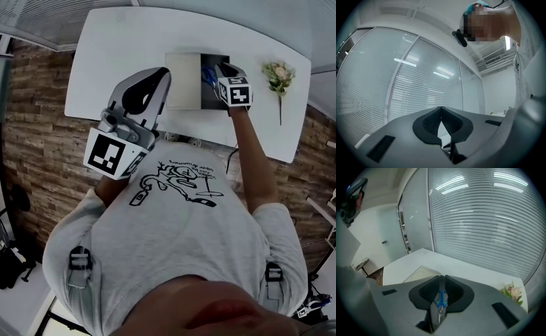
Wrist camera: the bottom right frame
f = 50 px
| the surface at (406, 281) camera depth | 182 millimeters |
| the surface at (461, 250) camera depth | 400 millimeters |
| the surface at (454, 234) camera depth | 394 millimeters |
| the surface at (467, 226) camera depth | 304 millimeters |
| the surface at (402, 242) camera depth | 1702 millimeters |
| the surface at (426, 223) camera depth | 534 millimeters |
